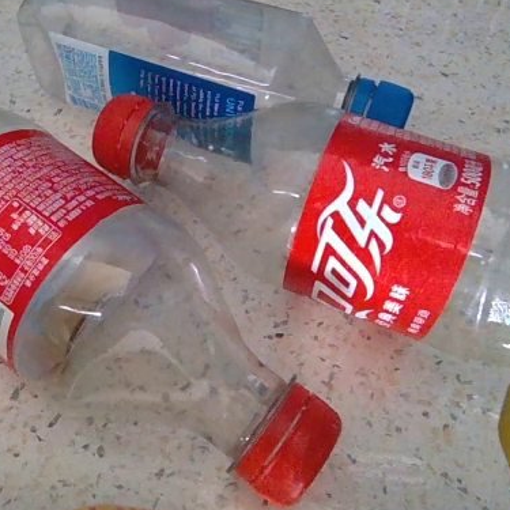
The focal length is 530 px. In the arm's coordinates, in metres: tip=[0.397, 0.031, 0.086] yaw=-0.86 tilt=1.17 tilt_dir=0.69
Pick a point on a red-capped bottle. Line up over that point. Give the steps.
Red-capped bottle: pixel (63, 274)
Going straight down, the gripper lands at: (224, 505)
Gap right in the picture ≈ -0.043 m
Gap up in the picture ≈ 0.044 m
Picture right, in the arm's axes = (cos(yaw), sin(yaw)) = (cos(-0.86), sin(-0.86)) = (0.652, -0.758)
Picture up, in the arm's axes = (-sin(yaw), cos(yaw)) = (0.758, 0.652)
Move = gap right · picture right + gap up · picture up = -0.043 · (0.652, -0.758) + 0.044 · (0.758, 0.652) = (0.005, 0.061) m
Target = tip + move = (0.397, 0.031) + (0.005, 0.061) = (0.402, 0.092) m
Distance to move = √(0.005² + 0.061²) = 0.061 m
Lined up to begin with (within 0.02 m)? 0.061 ≥ 0.02, so no
